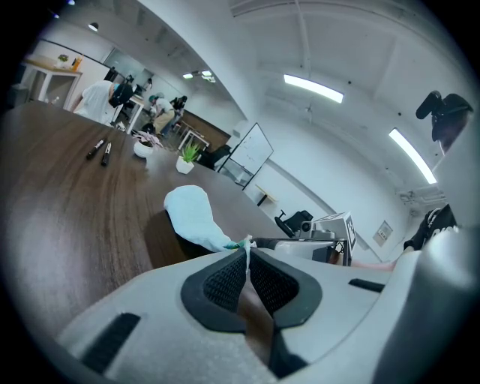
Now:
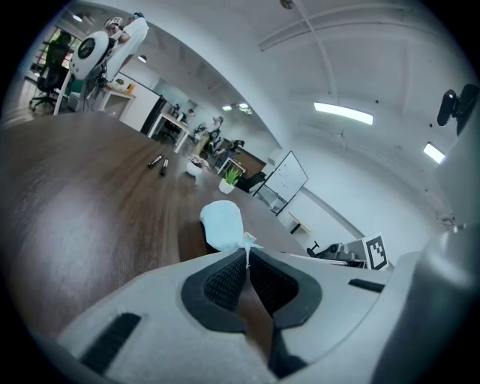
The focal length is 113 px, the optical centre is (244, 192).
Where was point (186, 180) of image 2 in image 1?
[135, 164]
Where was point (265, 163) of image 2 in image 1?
[229, 136]
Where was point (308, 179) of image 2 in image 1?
[273, 151]
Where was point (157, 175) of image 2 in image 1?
[97, 167]
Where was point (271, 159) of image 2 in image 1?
[236, 131]
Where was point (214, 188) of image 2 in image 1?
[171, 169]
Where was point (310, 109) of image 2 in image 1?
[279, 80]
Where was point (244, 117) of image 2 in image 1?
[207, 86]
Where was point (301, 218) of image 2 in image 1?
[268, 189]
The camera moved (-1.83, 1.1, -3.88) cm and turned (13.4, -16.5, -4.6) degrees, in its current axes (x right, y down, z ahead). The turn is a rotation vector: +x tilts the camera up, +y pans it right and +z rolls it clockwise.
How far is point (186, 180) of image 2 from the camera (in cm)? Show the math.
Same point in image 1: (135, 164)
Lens distortion: too large to triangulate
Depth by eye ≈ 36.0 cm
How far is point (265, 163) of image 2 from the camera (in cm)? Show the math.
Same point in image 1: (229, 136)
Lens distortion: small
Corrected for the turn = (229, 136) rotated by (-13.4, 16.5, 4.6) degrees = (265, 166)
Parallax in y = 166 − 163 = 3 px, too small to triangulate
Depth by eye ≈ 411.8 cm
